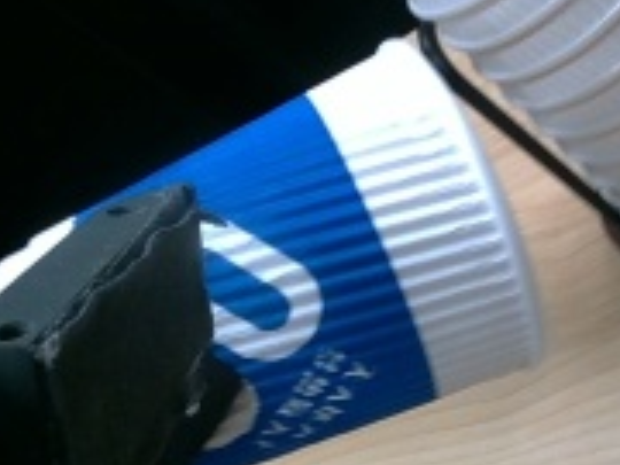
Q1. From the camera's point of view, is the surface at <404, 359> more than 10 centimeters away? Yes or no?
A1. yes

Q2. Please estimate how far the surface at <490, 198> lies from the surface at <404, 359>. [centimetres]
A2. 3.4 centimeters

Q3. Find the depth of the surface at <497, 370>. [centimetres]
A3. 14.6 centimeters

Q4. I need to know if the surface at <597, 101> is closer than 10 centimeters to the camera. Yes or no?
A4. no

Q5. Distance of the surface at <594, 459> from the lens? [centimetres]
A5. 25.3 centimeters

Q6. How far off is the surface at <277, 39> from whoever took this picture? [centimetres]
A6. 146.4 centimeters

Q7. Does the gap between the lens and the surface at <463, 25> exceed 42 centimeters? Yes or no?
A7. no

Q8. Estimate the real-world distance between the surface at <277, 39> and the surface at <594, 459>. [centimetres]
A8. 130.3 centimeters

